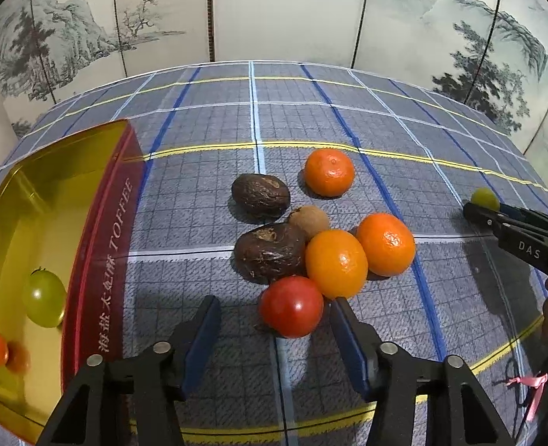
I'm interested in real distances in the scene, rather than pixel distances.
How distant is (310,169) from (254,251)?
0.081 m

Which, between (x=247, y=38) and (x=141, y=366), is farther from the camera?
(x=247, y=38)

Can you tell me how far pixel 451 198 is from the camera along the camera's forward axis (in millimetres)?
198

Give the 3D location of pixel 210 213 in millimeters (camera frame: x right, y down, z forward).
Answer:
(-45, -7, 167)

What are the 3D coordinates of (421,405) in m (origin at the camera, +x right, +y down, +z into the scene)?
(0.087, 0.105, 0.089)

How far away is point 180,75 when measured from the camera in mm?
369

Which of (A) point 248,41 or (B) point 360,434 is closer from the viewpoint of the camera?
(B) point 360,434

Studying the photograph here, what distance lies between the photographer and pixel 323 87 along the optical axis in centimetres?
33.4

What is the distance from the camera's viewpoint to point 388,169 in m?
0.212

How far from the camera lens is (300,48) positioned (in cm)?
65.9

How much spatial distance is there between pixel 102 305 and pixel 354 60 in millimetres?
944

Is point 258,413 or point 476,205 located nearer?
point 258,413

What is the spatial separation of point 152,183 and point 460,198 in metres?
0.303

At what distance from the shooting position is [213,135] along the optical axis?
0.747 feet

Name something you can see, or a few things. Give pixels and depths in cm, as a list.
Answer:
- gold tin [90,215]: 10.0 cm
- red tomato [291,305]: 10.3 cm

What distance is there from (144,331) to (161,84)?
40.6cm

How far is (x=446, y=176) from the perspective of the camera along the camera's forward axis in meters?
0.220

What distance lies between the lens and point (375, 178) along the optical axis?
0.199 m
